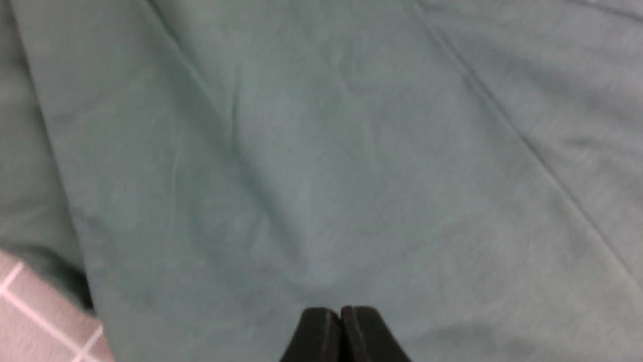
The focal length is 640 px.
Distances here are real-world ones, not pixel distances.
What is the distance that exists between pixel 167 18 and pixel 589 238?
212mm

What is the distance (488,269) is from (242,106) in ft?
0.43

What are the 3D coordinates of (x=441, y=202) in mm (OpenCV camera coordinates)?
(53, 9, 286)

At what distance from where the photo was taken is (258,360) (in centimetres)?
28.6

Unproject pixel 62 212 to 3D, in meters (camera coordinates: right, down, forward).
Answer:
(-0.119, 0.015, 0.297)

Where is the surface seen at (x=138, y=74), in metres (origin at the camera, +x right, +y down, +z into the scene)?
(-0.083, -0.049, 0.295)

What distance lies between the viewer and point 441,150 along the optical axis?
0.939 ft

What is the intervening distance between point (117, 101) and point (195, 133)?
39mm

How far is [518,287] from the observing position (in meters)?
0.28

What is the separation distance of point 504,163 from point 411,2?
8.3 cm

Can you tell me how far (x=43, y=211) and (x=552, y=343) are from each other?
9.26 inches

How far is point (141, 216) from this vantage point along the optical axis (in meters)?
0.29

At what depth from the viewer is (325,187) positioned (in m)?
0.29

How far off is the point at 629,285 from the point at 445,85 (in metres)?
0.12

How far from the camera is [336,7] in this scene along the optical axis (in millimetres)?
291

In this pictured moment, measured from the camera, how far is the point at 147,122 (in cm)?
29.3

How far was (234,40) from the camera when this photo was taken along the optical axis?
29.3cm

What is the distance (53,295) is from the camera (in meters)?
0.30
